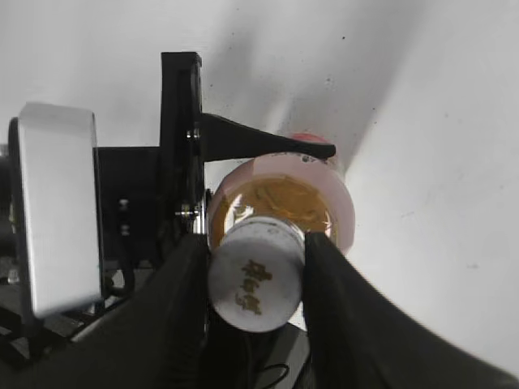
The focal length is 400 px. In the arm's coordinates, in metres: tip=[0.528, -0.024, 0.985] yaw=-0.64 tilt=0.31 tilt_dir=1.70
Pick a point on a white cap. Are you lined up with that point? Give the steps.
White cap: at (255, 279)
Going straight down, the gripper lands at: (257, 263)
Offset right in the image ≈ 0.002 m
Offset up in the image ≈ 0.003 m
Image right, in the arm's axes = (cos(yaw), sin(yaw)) = (cos(-0.64), sin(-0.64)) = (0.802, -0.597)
Image up, in the arm's axes = (-sin(yaw), cos(yaw)) = (0.597, 0.802)
Move = offset right * image right + offset up * image up = 0.002 * (0.802, -0.597) + 0.003 * (0.597, 0.802) = (0.003, 0.001) m
Goal = tip + move = (0.528, -0.024) + (0.003, 0.001) = (0.531, -0.023) m
Length of the move = sqrt(0.003^2 + 0.001^2) = 0.003 m
Lined up (within 0.02 m)? 0.003 < 0.02, so yes
